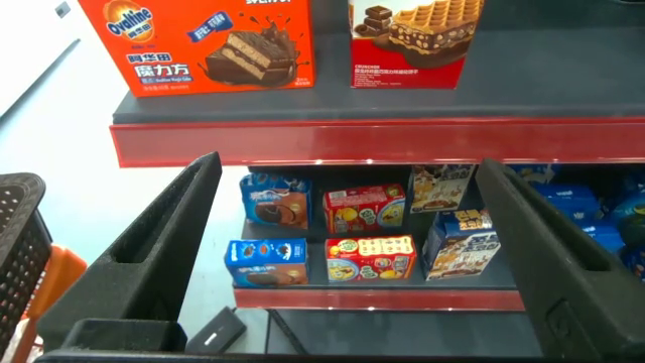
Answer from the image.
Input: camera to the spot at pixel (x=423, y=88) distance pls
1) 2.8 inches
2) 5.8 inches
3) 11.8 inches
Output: 3) 11.8 inches
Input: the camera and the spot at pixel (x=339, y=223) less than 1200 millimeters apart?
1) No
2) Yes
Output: 2) Yes
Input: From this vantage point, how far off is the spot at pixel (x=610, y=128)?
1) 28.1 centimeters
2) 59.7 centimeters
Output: 1) 28.1 centimeters
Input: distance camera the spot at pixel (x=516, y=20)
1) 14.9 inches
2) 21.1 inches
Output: 1) 14.9 inches
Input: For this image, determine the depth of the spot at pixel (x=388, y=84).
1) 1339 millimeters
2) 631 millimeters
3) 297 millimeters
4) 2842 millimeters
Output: 3) 297 millimeters
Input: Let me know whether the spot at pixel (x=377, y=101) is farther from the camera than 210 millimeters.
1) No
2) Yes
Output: 2) Yes
